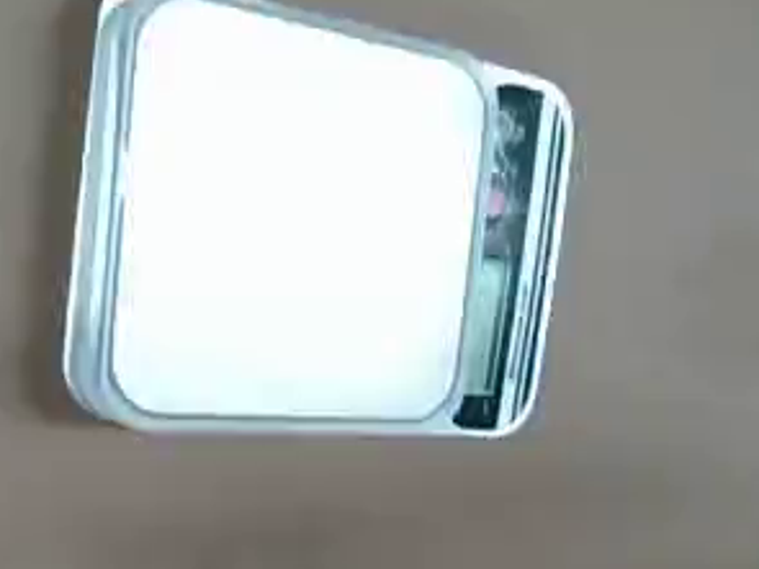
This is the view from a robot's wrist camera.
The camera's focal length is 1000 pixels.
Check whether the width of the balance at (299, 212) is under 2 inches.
No.

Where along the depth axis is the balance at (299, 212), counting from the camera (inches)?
13.5 inches.

